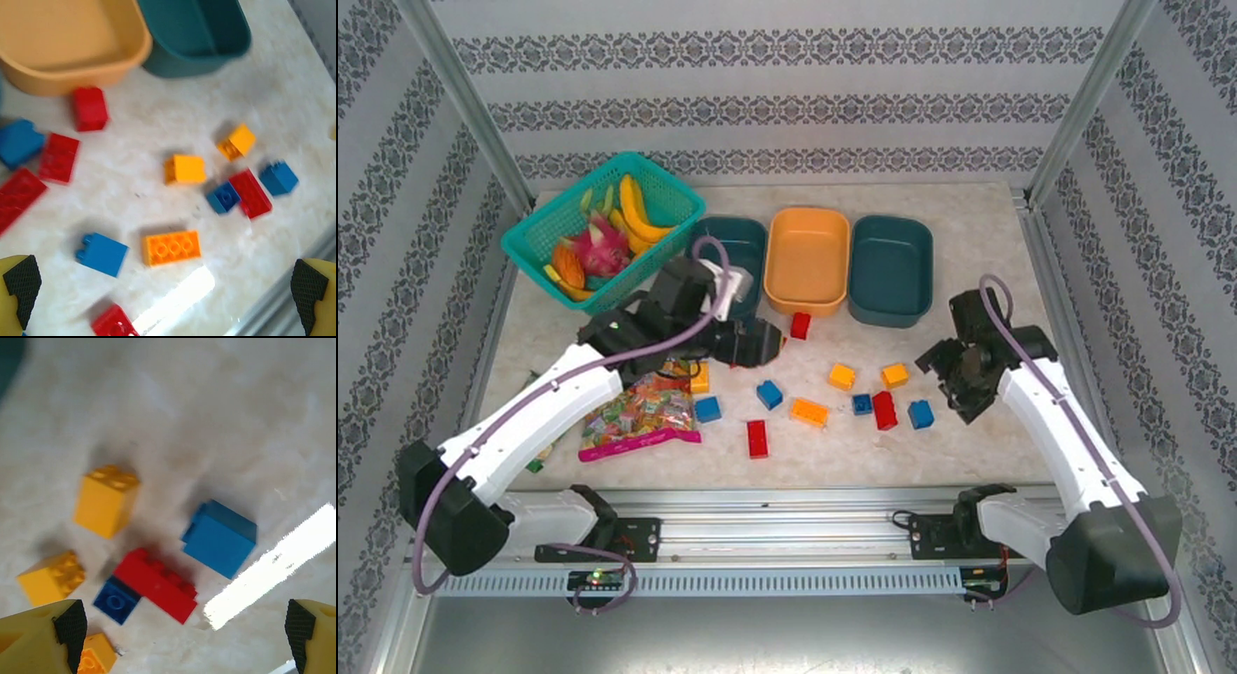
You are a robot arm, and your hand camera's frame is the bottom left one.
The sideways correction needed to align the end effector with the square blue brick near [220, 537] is 2 cm right.
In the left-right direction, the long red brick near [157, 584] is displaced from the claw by 2 cm left.
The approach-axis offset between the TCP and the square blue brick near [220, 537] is 8 cm.
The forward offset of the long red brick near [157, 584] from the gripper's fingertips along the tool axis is 9 cm.
